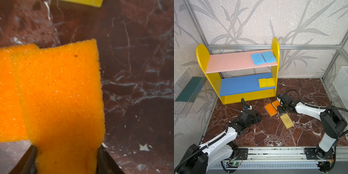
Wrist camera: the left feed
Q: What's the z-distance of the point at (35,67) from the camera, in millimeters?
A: About 72 millimeters from the camera.
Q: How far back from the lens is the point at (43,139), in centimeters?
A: The point at (43,139) sits about 7.4 centimeters away.
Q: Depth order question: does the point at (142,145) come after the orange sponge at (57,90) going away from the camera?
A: yes
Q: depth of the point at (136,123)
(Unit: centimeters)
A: That's 14.4 centimeters.
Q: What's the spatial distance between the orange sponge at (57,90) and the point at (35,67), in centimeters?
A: Best guess: 2.5 centimeters.
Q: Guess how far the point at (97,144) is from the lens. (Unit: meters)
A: Roughly 0.085 meters from the viewpoint.
